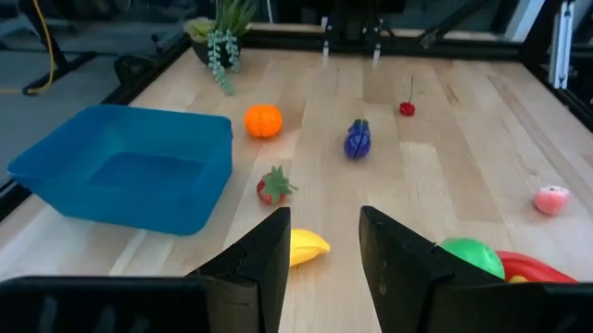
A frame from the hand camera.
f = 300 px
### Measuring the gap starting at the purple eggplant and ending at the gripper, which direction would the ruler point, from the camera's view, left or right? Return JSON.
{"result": "left"}

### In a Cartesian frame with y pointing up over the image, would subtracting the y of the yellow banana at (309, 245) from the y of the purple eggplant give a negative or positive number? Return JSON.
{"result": "positive"}

